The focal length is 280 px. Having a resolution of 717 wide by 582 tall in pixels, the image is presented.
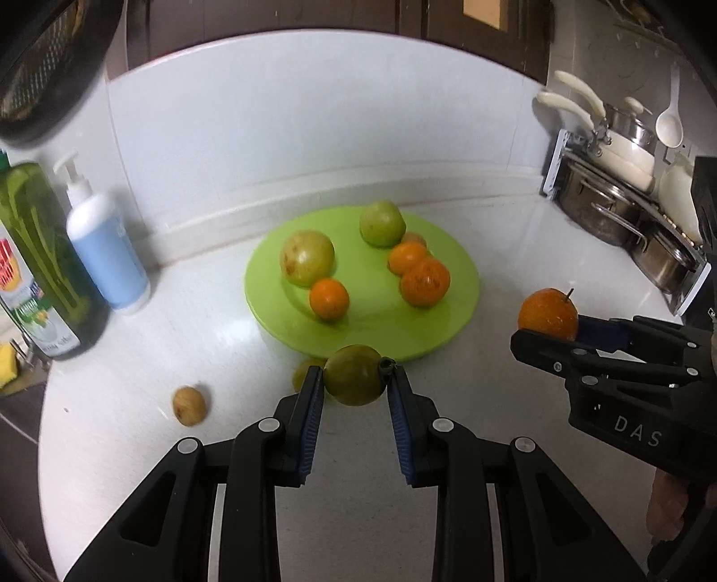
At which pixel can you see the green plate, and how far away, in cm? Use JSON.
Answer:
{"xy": [466, 291], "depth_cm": 23.4}

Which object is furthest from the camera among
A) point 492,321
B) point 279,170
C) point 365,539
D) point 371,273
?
point 279,170

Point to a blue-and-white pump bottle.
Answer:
[105, 241]

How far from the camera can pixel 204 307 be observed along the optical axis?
9.58 inches

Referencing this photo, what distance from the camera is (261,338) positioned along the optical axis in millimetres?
220

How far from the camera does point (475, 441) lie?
0.06 meters

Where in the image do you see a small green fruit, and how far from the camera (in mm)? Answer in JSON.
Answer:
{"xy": [353, 375], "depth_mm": 107}

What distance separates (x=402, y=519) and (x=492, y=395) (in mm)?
112

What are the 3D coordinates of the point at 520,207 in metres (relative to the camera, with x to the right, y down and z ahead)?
(0.301, -0.176, 0.415)

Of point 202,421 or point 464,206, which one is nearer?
point 202,421

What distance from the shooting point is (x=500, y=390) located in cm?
18.5

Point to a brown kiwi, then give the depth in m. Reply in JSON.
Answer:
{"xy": [189, 405], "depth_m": 0.152}

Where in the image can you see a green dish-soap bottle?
(38, 264)

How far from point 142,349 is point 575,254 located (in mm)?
579

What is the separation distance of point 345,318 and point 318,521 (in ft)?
0.51

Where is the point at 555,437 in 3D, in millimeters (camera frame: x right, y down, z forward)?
(154, 103, 152)

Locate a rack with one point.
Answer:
(647, 209)

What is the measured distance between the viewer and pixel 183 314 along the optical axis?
0.776ft

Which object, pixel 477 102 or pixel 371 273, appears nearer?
pixel 371 273

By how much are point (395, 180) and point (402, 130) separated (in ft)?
0.24

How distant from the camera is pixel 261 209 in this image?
0.31m

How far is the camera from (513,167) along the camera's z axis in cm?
42.2

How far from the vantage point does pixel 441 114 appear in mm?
307
